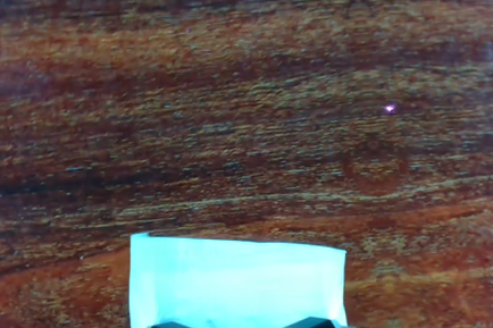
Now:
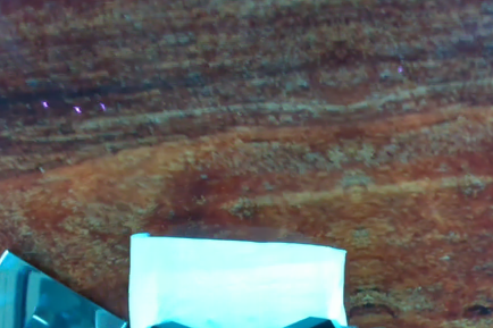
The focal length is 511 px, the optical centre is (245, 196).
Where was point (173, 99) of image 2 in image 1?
[211, 187]
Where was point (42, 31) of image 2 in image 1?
[82, 118]
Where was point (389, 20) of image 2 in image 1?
[418, 114]
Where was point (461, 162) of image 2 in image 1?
[487, 254]
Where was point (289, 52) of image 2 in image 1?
[323, 143]
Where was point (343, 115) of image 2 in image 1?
[376, 205]
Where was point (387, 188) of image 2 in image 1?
[418, 277]
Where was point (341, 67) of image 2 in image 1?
[373, 158]
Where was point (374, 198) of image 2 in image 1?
[405, 286]
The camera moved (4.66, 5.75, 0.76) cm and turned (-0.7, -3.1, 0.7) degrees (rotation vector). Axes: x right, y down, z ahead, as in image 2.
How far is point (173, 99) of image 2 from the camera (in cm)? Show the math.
In image 1: (211, 187)
Lens distortion: small
Corrected for the turn = (211, 187) rotated by (0.7, 3.1, -0.7) degrees = (239, 181)
Shift in y = 181 − 99 = 82 px
Pixels from centre = 181 − 196 = -15 px
Depth = (focal length × move down − pixels from centre × move ahead) / shift = (511 × 5.75 − (-15) × 0.76) / 82 = (2938.25 − (-11.4)) / 82 = 2949.65 / 82 = 36.0 cm
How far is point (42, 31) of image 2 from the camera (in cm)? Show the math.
In image 1: (82, 118)
Lens distortion: small
Corrected for the turn = (82, 118) rotated by (0.7, 3.1, -0.7) degrees = (111, 115)
Shift in y = 115 − 31 = 84 px
Pixels from centre = 115 − 196 = -81 px
Depth = (focal length × move down − pixels from centre × move ahead) / shift = (511 × 5.75 − (-81) × 0.76) / 84 = (2938.25 − (-61.56)) / 84 = 2999.81 / 84 = 35.7 cm
